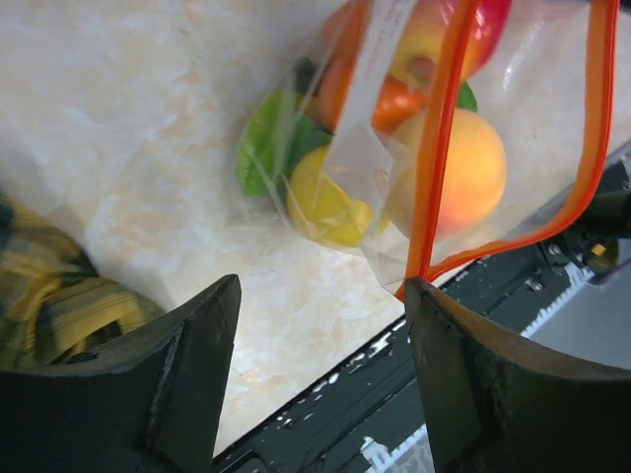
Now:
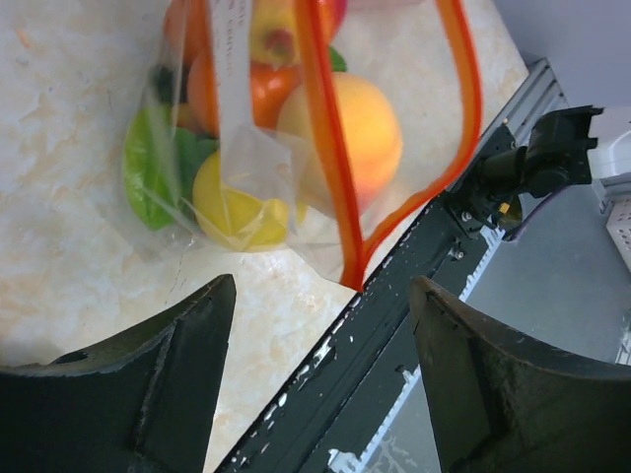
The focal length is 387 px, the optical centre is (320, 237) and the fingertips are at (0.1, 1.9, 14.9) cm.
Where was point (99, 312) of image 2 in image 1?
[198, 258]
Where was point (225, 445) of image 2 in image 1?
[275, 403]
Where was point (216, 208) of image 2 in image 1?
[307, 193]
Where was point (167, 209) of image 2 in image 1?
[265, 180]
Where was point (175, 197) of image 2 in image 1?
[276, 171]
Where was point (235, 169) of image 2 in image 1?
[338, 162]
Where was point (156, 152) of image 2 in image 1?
[276, 128]
